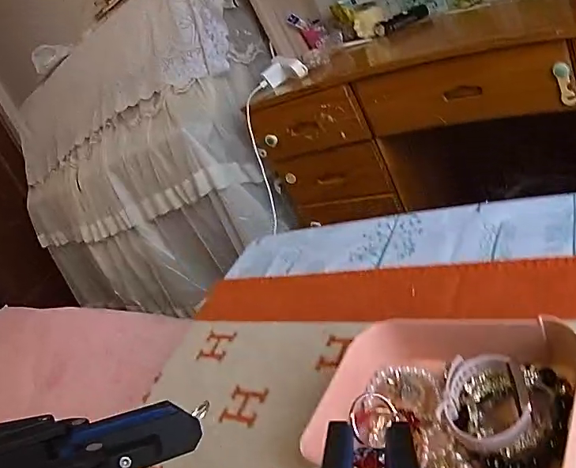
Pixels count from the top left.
The spot at (261,20) or the spot at (32,243), which one's closer?
A: the spot at (32,243) B: the spot at (261,20)
B: the spot at (261,20)
The spot at (470,141) or the spot at (144,414), which one's closer?
A: the spot at (144,414) B: the spot at (470,141)
A: the spot at (144,414)
The spot at (441,388) or the spot at (308,38), which one's closer?
A: the spot at (308,38) B: the spot at (441,388)
B: the spot at (441,388)
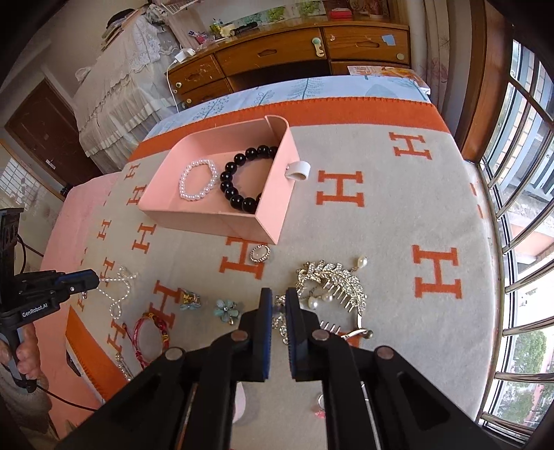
The spot at (246,354) or the spot at (211,127), which one's closer?
A: the spot at (246,354) B: the spot at (211,127)
A: the spot at (246,354)
The spot at (351,327) or the spot at (343,124), which one's closer?
A: the spot at (351,327) B: the spot at (343,124)
A: the spot at (351,327)
The spot at (361,121) or the spot at (275,78), which one's closer?
A: the spot at (275,78) B: the spot at (361,121)
B: the spot at (361,121)
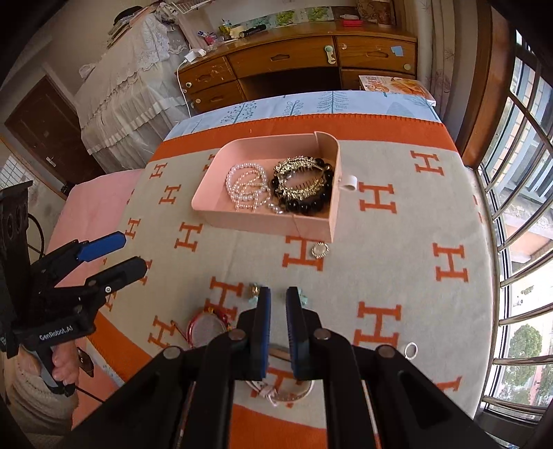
The spot at (195,353) or the spot at (286,73), which one's closer?
A: the spot at (286,73) B: the spot at (195,353)
B: the spot at (195,353)
The spot at (312,292) or the spot at (378,89), which one's closer?
A: the spot at (312,292) B: the spot at (378,89)
A: the spot at (312,292)
The spot at (301,391) or the spot at (431,183), which one's closer?
A: the spot at (431,183) B: the spot at (301,391)
B: the spot at (301,391)
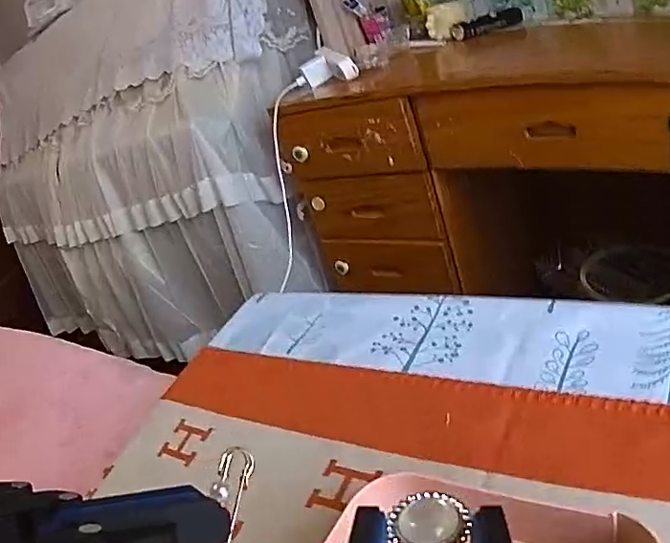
The spot at (465,361) or the spot at (85,451), which one's closer?
A: the spot at (465,361) B: the spot at (85,451)
A: the spot at (465,361)
The spot at (609,240) or the spot at (408,376), which one's closer?
A: the spot at (609,240) B: the spot at (408,376)
B: the spot at (408,376)
The spot at (618,322) or the spot at (305,103), which one's closer?
A: the spot at (305,103) B: the spot at (618,322)
B: the spot at (618,322)
